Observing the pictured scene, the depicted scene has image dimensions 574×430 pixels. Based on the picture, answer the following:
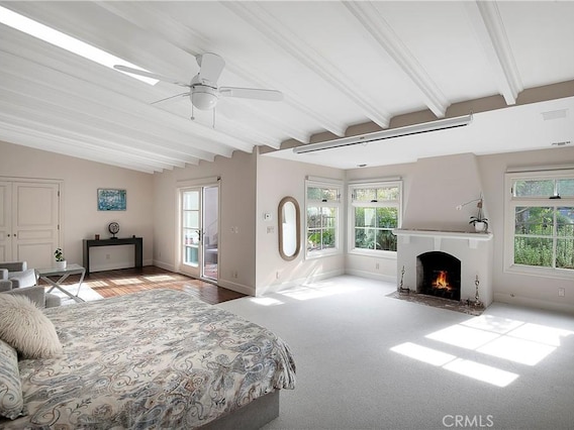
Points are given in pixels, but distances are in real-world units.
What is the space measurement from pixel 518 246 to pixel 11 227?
9.18 metres

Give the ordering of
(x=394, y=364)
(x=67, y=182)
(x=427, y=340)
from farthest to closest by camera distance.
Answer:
(x=67, y=182), (x=427, y=340), (x=394, y=364)

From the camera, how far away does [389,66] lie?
2.55 meters

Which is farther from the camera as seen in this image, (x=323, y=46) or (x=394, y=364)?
(x=394, y=364)

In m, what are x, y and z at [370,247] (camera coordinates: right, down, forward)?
(1.76, 0.69, 6.60)

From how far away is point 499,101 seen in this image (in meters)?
2.81

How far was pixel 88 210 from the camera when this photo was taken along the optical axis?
7.34 m

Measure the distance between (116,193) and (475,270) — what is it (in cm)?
765

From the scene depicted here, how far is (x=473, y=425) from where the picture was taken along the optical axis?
6.65ft

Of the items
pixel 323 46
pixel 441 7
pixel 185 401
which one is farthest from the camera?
pixel 323 46

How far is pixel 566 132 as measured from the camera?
11.6 ft

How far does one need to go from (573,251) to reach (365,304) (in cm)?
297

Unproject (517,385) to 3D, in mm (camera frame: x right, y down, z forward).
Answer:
(1852, 1365, 2467)

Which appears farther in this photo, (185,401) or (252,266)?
(252,266)

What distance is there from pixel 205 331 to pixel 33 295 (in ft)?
7.52

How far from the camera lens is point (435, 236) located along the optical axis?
492 cm

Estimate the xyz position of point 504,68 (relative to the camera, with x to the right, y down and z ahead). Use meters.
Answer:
(1.60, -1.08, 2.26)

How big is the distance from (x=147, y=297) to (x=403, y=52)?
116 inches

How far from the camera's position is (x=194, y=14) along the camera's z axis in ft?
6.86

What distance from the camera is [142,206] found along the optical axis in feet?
26.6

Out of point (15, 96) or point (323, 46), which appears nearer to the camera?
point (323, 46)

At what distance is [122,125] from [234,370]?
153 inches

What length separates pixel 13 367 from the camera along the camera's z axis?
147cm
